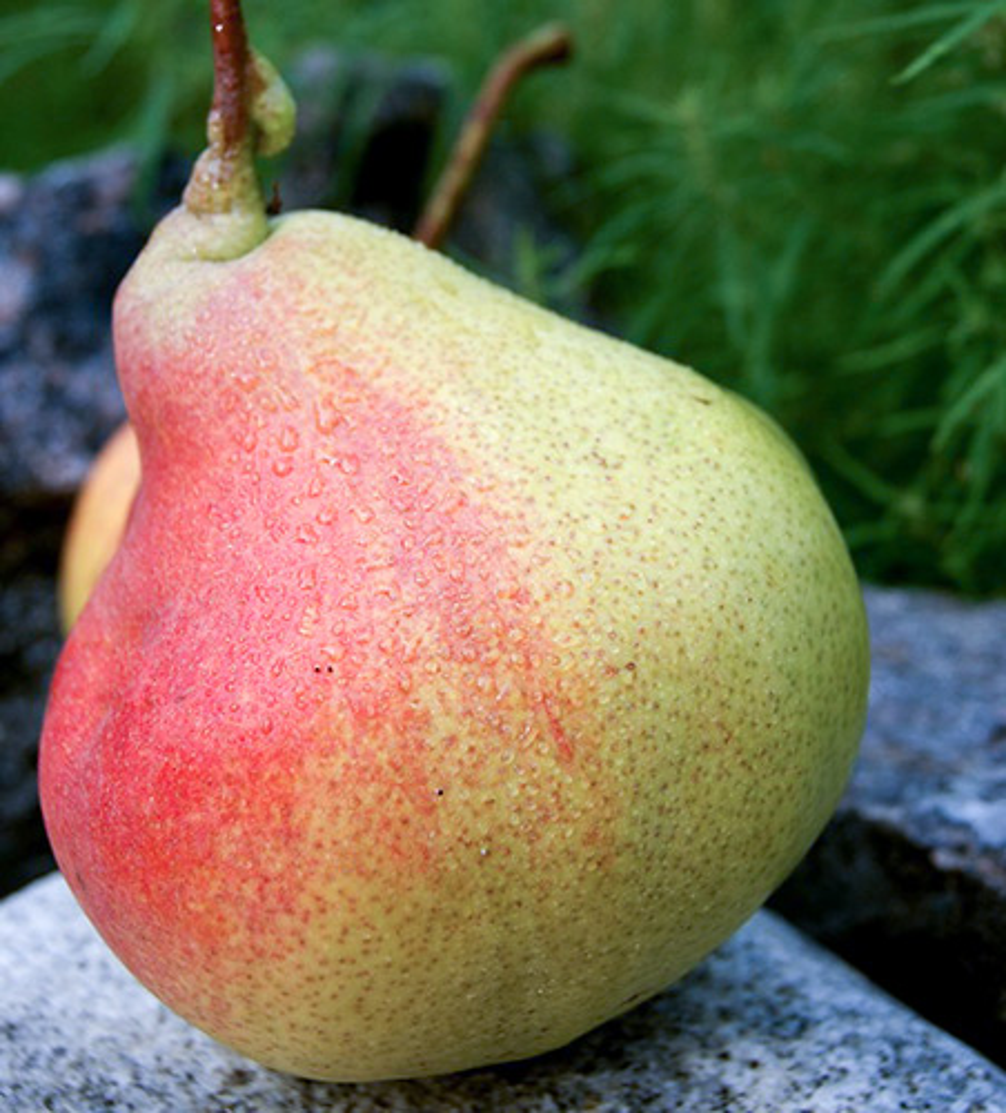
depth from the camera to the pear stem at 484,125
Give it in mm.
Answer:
The distance between the camera and the pear stem at 484,125 comes out to 292 mm.
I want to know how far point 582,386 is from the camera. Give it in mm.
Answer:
The distance between the camera and point 582,386 comes out to 211 mm.
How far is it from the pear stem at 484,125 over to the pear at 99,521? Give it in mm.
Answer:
The 3D distance between the pear stem at 484,125 and the pear at 99,521 comes to 71 mm.
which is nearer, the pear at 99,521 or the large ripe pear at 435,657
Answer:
Looking at the pear at 99,521 and the large ripe pear at 435,657, what sits nearer the lens is the large ripe pear.
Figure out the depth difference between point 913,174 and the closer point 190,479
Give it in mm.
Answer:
From the viewpoint, point 913,174 is farther than point 190,479 by approximately 118 mm.
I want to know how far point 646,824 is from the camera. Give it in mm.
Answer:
The estimated depth of point 646,824 from the camera is 201 mm.
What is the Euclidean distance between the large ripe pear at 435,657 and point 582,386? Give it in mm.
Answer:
distance from the large ripe pear at 435,657 to point 582,386 is roughly 31 mm
